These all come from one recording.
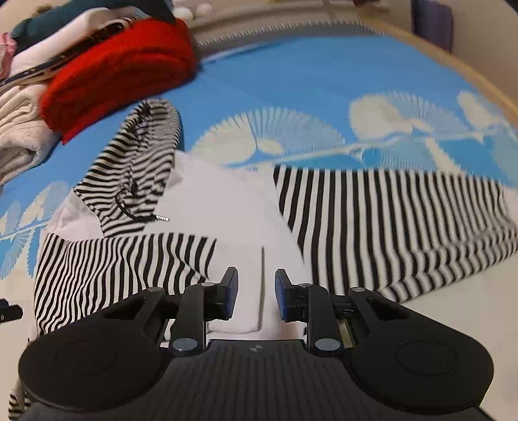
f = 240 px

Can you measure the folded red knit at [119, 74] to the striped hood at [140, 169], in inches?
16.9
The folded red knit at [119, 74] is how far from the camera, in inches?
21.4
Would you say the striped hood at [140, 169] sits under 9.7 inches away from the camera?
No
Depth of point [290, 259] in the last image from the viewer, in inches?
10.4
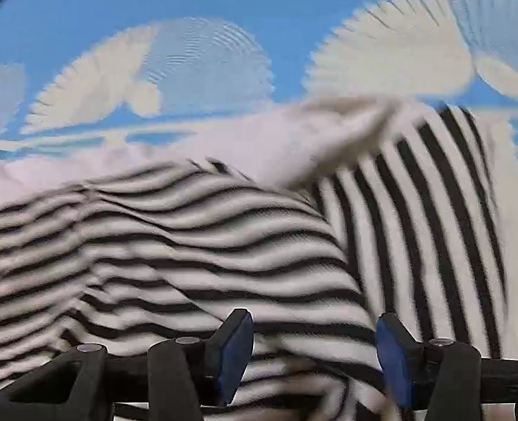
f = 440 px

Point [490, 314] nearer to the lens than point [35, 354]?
Yes
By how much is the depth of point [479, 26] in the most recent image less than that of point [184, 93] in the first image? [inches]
11.1
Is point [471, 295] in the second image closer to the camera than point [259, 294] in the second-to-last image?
Yes
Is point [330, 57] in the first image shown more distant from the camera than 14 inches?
Yes
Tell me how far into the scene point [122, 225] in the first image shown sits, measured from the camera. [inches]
13.0
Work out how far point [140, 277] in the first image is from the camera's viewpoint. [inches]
10.7
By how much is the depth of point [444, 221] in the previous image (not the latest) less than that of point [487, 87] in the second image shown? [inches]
1.7
